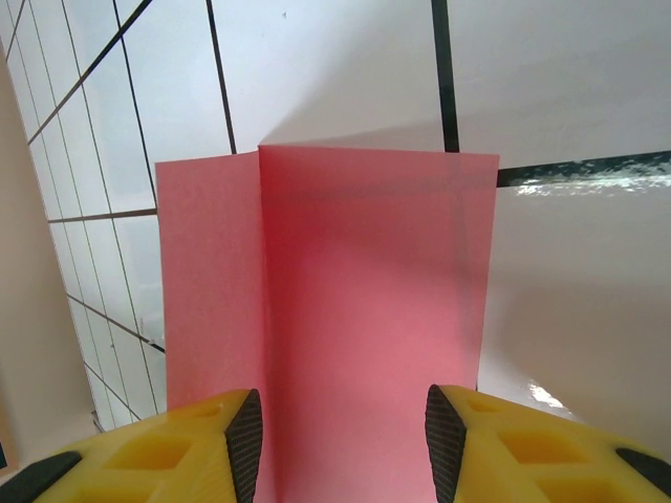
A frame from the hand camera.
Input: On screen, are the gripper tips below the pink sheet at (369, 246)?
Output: Yes.
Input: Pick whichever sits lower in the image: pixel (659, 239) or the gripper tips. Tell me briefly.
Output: In the image, the gripper tips appear lower than pixel (659, 239).
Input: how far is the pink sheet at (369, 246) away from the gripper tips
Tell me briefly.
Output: Right now, the pink sheet at (369, 246) is 2 inches from the gripper tips.
